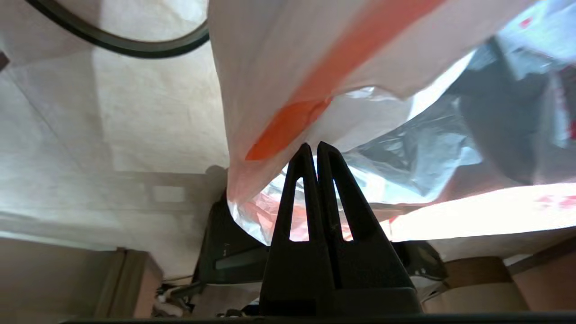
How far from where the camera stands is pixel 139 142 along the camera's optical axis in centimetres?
54.1

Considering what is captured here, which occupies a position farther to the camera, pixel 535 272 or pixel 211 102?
pixel 535 272

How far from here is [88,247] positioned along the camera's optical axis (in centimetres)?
87.5

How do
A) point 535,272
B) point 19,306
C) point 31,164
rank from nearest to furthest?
point 31,164
point 19,306
point 535,272

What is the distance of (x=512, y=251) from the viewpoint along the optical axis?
110.7 cm

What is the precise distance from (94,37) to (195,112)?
0.549 ft

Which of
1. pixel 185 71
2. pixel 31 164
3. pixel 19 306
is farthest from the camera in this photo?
pixel 19 306

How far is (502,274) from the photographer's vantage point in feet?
3.438

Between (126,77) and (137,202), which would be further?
(137,202)

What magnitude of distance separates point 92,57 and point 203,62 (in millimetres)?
158

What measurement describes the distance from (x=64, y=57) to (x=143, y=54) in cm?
13.0

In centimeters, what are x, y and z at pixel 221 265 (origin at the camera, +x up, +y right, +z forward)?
(-16.1, -10.4, 47.5)

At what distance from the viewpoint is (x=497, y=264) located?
1.081 meters

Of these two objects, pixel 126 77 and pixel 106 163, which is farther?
pixel 106 163

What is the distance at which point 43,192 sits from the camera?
650mm

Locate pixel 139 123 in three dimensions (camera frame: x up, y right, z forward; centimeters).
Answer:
(7.4, -25.3, 50.6)

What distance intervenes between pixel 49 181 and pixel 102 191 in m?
0.100

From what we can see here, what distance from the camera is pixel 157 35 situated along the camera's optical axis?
15.32 inches

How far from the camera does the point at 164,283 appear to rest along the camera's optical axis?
45.75 inches

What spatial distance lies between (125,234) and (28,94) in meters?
0.469

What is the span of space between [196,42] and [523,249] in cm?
133.1

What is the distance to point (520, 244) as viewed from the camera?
3.490 ft

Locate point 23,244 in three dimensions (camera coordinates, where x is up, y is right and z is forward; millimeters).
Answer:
(-218, -731, 816)
